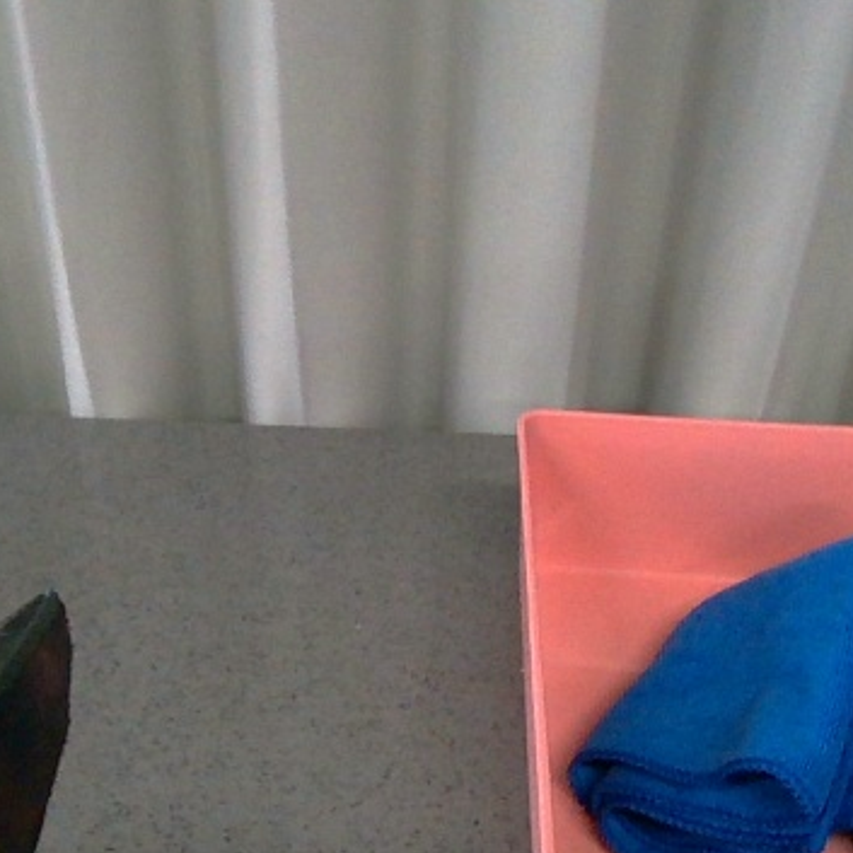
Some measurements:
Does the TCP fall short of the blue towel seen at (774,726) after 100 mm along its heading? Yes
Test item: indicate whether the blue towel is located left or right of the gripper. Right
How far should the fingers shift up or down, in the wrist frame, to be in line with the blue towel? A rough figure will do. 225 mm down
